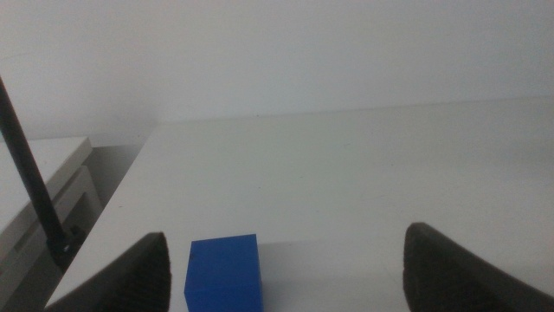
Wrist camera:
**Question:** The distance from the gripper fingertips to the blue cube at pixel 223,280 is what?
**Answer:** 0.167 m

